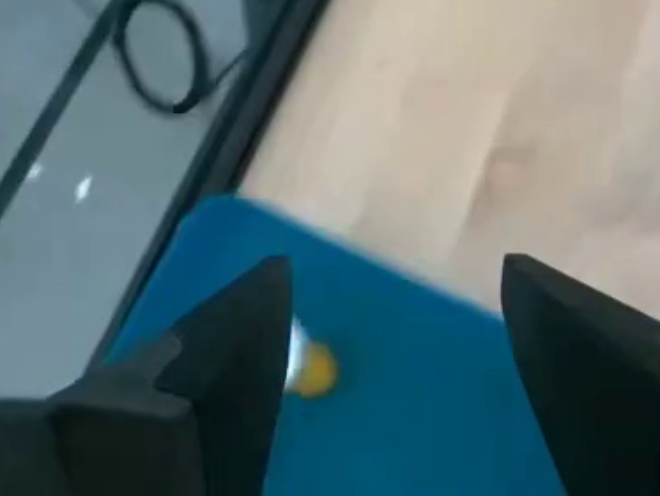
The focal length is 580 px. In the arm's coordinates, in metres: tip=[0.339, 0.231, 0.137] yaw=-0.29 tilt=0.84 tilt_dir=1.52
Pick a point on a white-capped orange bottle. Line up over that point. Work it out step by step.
White-capped orange bottle: pixel (308, 367)
Where the gripper would land: (466, 378)
Error right in the image ≈ -0.051 m
Error up in the image ≈ 0.000 m
Image right, in the arm's axes = (cos(yaw), sin(yaw)) = (cos(-0.29), sin(-0.29)) = (0.958, -0.286)
Image up, in the arm's axes = (-sin(yaw), cos(yaw)) = (0.286, 0.958)
Move = error right * image right + error up * image up = -0.051 * (0.958, -0.286) + 0.000 * (0.286, 0.958) = (-0.049, 0.015) m
New position = tip + move = (0.339, 0.231) + (-0.049, 0.015) = (0.290, 0.246) m
Length of the move = sqrt((-0.049)^2 + 0.015^2) = 0.051 m
Lined up before the move (within 0.02 m)? 0.051 >= 0.02, so no
